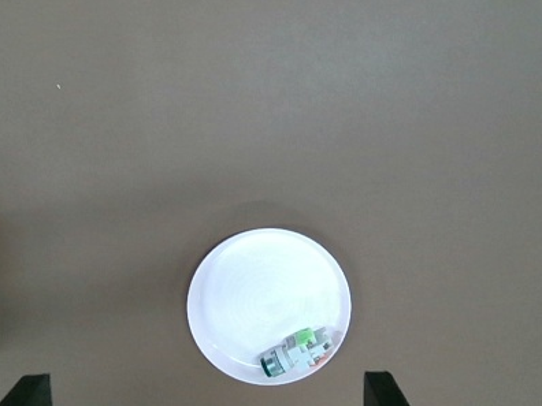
Query: Is the pointing axis of your fingers within 4.5cm of the plate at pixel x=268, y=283?
Result: nope
Query: fingertips to the plate, forward component along the approach axis only?
Result: 43.4cm
